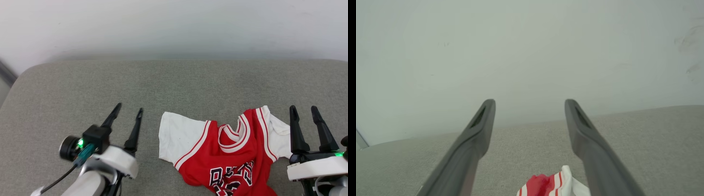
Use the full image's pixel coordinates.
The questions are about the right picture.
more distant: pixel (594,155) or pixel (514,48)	pixel (514,48)
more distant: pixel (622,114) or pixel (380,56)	pixel (380,56)
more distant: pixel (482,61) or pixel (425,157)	pixel (482,61)
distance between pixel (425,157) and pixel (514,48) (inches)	16
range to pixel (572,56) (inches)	22
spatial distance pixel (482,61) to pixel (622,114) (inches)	18
